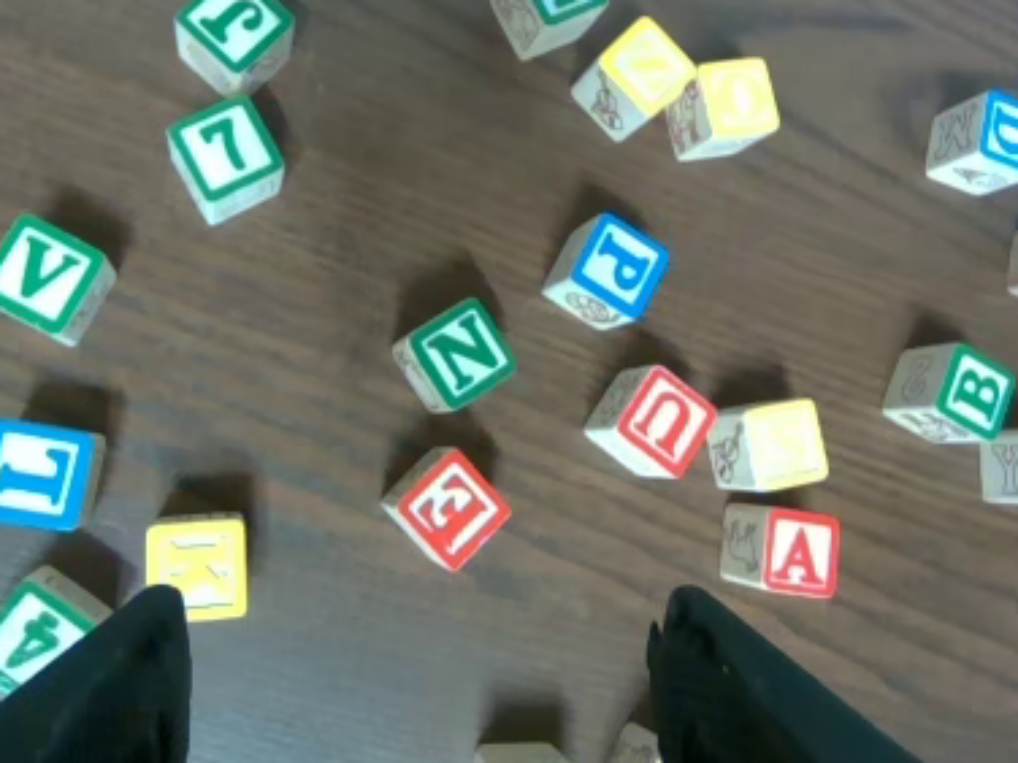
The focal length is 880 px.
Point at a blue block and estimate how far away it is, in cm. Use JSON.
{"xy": [44, 458], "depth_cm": 26.9}
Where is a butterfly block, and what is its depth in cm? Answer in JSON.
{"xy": [236, 20], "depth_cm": 29.9}
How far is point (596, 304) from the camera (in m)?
0.318
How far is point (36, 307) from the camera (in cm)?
27.4
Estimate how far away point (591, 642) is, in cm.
32.7
